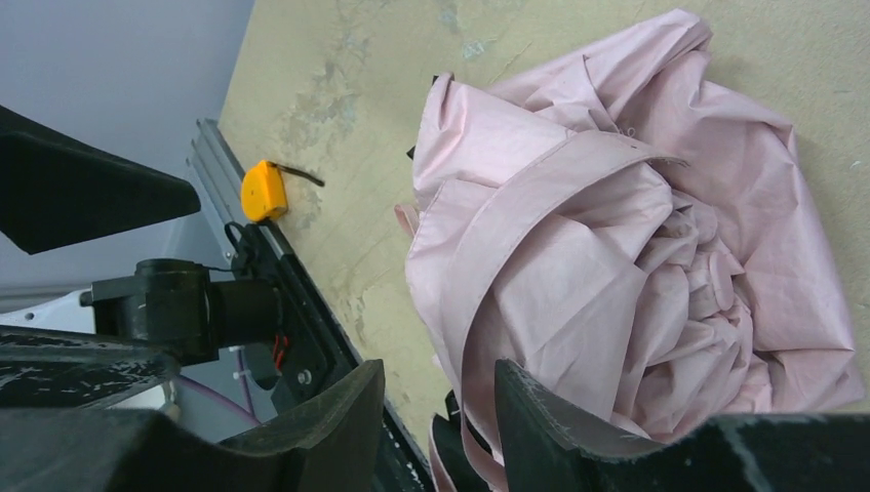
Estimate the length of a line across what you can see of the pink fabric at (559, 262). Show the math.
Actual size ≈ 14.9 cm
Endpoints: (416, 303), (808, 193)
Size in the image = √((808 - 416)² + (303 - 193)²) = 407 px
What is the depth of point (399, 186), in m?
0.343
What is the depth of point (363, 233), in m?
0.372
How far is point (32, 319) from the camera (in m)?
0.313
